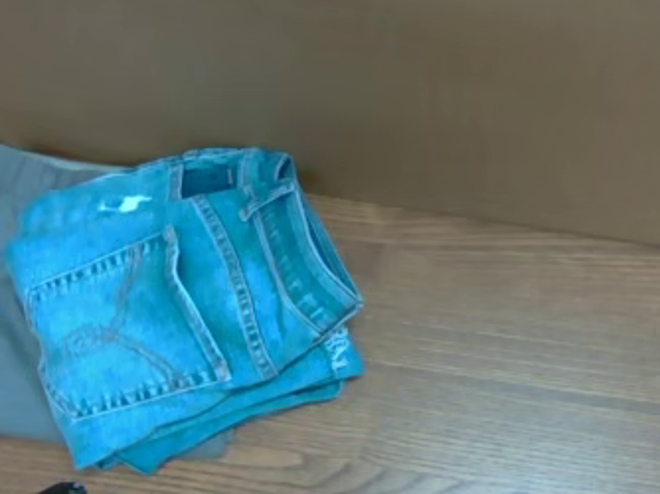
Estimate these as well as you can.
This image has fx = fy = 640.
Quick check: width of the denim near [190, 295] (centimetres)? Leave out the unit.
23.5

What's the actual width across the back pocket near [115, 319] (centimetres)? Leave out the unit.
12.2

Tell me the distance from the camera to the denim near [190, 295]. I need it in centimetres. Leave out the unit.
48.7

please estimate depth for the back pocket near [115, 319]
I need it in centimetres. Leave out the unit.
49.2

